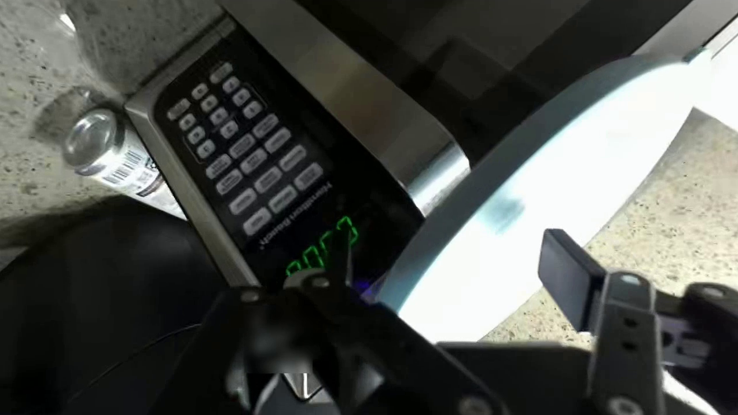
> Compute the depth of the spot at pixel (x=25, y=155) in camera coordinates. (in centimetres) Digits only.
32.4
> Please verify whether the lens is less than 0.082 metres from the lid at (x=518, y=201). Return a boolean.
false
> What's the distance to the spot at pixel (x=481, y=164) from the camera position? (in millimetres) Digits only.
143
